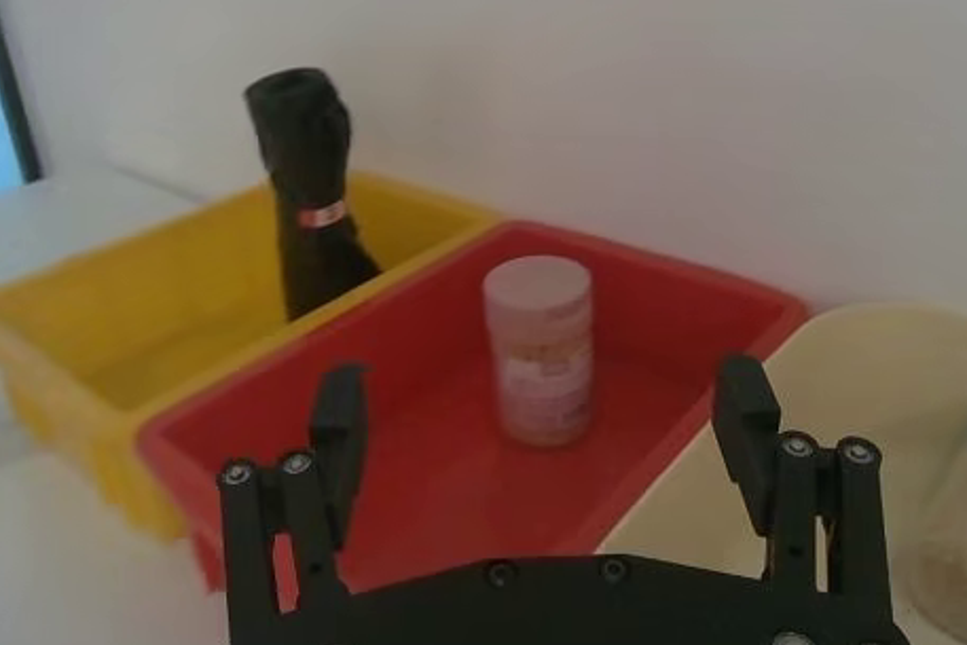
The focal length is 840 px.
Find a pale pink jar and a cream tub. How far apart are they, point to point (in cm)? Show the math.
Pale pink jar: at (540, 354), depth ≈ 37.0 cm
Cream tub: at (885, 341), depth ≈ 35.7 cm
Offset across the image ≈ 14.8 cm
Depth offset = 37.0 - 35.7 = 1.3 cm
Total distance = √(offset across the image² + depth offset²) = √(14.8² + 1.3²) = 14.9 cm
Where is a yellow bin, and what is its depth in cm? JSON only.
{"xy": [104, 309], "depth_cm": 47.7}
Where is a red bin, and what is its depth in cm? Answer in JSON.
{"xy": [673, 309], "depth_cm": 41.5}
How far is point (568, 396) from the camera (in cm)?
38.2
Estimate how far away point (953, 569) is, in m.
0.30
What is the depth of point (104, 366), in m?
0.48
